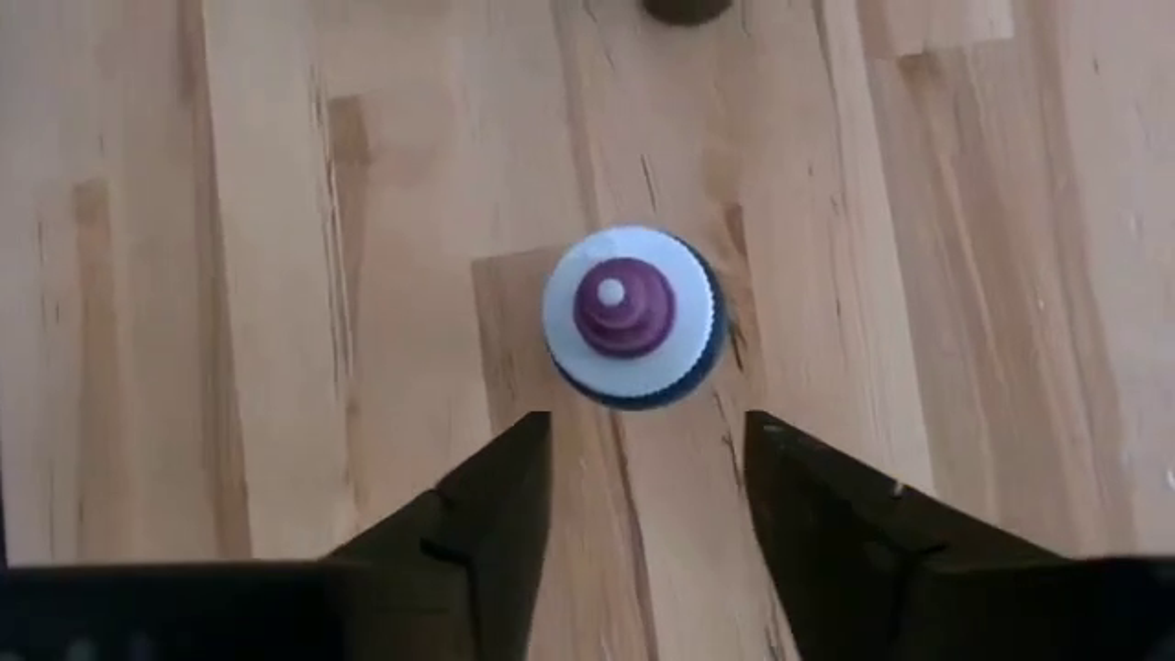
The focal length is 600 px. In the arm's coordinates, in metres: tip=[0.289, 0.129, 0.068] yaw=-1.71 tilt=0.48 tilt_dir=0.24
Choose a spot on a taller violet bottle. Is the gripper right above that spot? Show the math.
Taller violet bottle: at (630, 316)
Spot straight below the gripper: (677, 412)
Error right in the picture ≈ -0.002 m
Error up in the picture ≈ 0.019 m
Picture right, in the arm's axes = (cos(yaw), sin(yaw)) = (cos(-1.71), sin(-1.71)) = (-0.139, -0.990)
Picture up, in the arm's axes = (-sin(yaw), cos(yaw)) = (0.990, -0.139)
Move = error right × picture right + error up × picture up = -0.002 × (-0.139, -0.990) + 0.019 × (0.990, -0.139) = (0.019, -0.001) m
New position = tip + move = (0.289, 0.129) + (0.019, -0.001) = (0.308, 0.128) m
Distance to move = √(0.019² + (-0.001)²) = 0.019 m
Lined up (within 0.02 m)? 0.019 < 0.02, so yes
